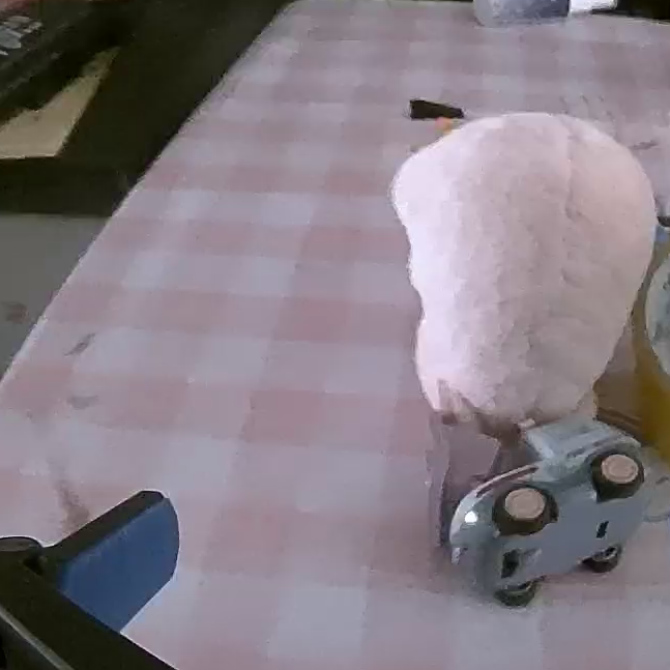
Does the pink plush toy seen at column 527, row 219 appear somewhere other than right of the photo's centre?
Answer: no
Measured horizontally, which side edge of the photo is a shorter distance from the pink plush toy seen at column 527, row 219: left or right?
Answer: right
